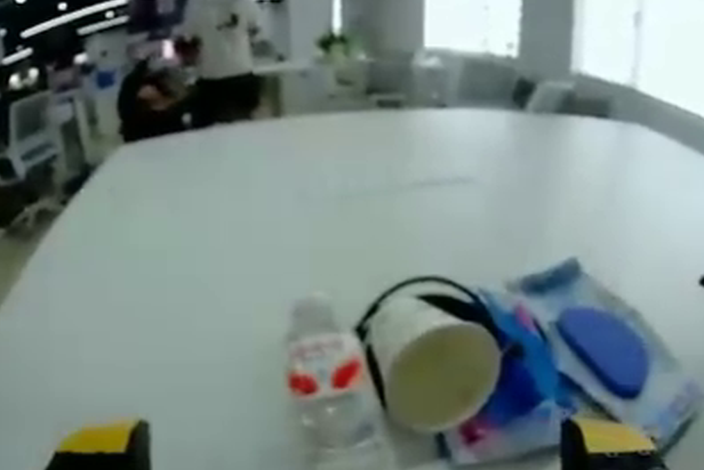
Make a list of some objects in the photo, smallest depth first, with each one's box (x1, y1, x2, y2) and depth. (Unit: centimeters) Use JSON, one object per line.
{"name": "white paper cup", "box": [368, 296, 501, 434], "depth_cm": 19.9}
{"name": "blue plastic package", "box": [439, 290, 578, 466], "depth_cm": 20.7}
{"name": "blue plastic package", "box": [508, 258, 704, 447], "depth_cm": 22.0}
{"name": "blue oval object", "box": [556, 306, 651, 399], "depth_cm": 27.5}
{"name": "office chair", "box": [524, 80, 574, 114], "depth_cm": 132.0}
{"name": "office chair", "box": [452, 57, 519, 110], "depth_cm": 235.7}
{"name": "green potted plant", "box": [316, 30, 352, 62], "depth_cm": 299.2}

